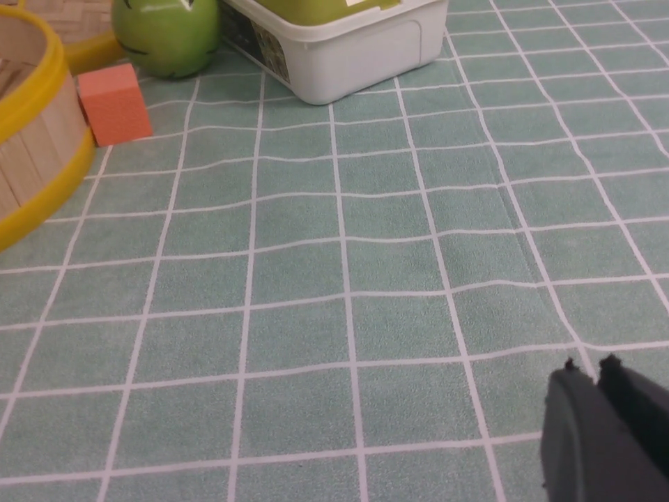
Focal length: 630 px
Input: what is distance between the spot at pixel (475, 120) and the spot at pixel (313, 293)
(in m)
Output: 0.177 metres
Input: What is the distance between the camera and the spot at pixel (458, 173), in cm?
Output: 36.4 centimetres
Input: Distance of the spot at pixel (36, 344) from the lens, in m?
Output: 0.291 metres
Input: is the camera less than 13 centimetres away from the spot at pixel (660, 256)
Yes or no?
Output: no
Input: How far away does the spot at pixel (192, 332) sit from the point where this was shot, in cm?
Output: 28.9 centimetres
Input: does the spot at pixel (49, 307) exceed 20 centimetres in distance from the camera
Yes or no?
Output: yes
